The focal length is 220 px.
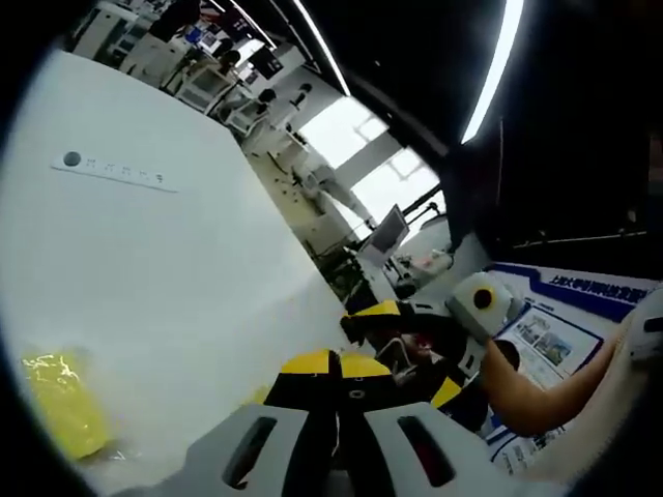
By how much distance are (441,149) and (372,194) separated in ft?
6.09

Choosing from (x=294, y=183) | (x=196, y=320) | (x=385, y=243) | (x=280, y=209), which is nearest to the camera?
(x=196, y=320)

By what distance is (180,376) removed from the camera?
173mm

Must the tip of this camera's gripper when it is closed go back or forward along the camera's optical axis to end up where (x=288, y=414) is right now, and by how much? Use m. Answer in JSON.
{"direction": "back", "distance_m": 0.072}

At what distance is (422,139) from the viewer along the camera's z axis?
11.836 feet

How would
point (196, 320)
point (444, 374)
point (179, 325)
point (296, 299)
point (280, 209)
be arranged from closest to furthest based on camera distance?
point (444, 374), point (179, 325), point (196, 320), point (296, 299), point (280, 209)

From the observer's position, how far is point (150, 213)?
0.27m

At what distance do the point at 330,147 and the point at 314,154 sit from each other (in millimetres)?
470

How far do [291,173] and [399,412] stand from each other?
4813mm

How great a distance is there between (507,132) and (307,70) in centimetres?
575.6

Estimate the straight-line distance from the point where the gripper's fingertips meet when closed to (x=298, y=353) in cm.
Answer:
30.9

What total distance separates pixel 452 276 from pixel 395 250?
3.70 m

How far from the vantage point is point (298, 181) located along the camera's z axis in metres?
4.49

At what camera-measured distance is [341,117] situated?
4811mm

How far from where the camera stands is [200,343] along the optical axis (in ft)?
0.76

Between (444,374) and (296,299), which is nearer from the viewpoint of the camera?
(444,374)

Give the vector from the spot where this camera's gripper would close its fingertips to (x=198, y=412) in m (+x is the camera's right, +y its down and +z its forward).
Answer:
(-0.152, 0.134, 0.033)

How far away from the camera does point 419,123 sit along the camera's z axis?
11.769 ft

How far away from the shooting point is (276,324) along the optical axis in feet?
1.27

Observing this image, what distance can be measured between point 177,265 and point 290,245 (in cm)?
42.0

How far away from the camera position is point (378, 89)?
12.154ft

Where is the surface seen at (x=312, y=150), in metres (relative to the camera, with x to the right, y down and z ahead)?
(-0.540, -2.286, 4.765)

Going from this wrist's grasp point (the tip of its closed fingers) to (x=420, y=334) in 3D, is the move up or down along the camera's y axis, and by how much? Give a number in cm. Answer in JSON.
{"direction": "down", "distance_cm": 5.4}

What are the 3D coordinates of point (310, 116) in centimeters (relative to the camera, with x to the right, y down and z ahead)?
(-65.2, -341.9, 493.4)

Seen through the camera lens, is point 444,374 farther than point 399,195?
No

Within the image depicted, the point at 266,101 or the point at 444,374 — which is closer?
the point at 444,374

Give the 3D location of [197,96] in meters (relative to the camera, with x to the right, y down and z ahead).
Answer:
(-1.508, -1.655, 1.603)
